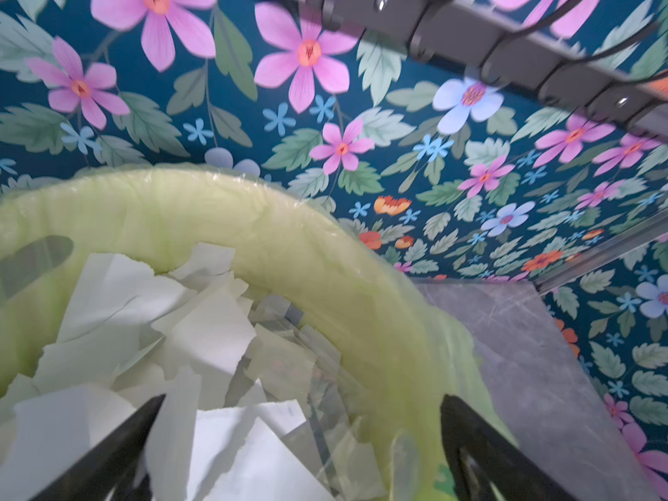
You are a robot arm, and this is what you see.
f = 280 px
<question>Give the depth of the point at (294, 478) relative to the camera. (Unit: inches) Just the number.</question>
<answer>5.7</answer>
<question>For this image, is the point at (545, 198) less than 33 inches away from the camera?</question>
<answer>Yes.</answer>
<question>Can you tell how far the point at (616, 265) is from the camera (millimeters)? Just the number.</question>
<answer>726</answer>
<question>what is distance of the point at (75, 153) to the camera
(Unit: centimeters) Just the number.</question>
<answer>26.7</answer>
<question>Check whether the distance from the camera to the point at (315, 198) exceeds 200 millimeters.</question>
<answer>Yes.</answer>
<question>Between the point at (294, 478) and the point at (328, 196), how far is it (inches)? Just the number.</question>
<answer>12.6</answer>
